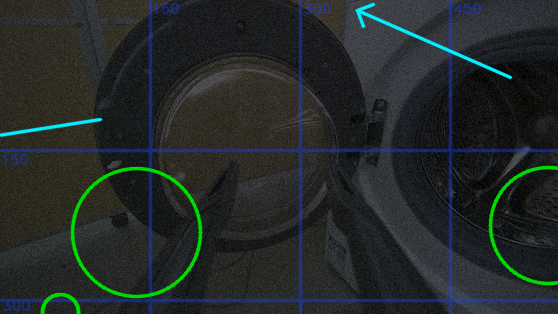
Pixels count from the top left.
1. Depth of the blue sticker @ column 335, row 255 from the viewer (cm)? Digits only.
62.6
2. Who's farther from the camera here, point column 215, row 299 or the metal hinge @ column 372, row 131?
point column 215, row 299
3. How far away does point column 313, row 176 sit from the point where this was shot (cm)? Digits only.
37.5
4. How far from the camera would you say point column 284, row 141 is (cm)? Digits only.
35.5
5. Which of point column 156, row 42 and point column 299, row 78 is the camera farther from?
point column 299, row 78
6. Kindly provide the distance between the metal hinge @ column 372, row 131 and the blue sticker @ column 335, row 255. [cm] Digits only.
39.2
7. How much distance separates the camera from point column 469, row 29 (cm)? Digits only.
28.4
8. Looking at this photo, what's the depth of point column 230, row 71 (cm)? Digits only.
31.2
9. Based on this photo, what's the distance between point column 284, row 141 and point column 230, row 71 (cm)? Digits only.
13.6
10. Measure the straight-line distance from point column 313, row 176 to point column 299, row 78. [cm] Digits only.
16.5
